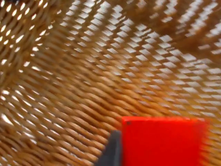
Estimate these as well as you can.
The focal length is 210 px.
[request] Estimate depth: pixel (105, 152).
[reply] About 9.0 centimeters.
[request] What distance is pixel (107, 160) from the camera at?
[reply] About 8.4 centimeters.
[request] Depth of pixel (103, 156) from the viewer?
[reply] About 8.7 centimeters.
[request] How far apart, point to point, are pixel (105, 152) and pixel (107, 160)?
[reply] About 0.7 centimeters.
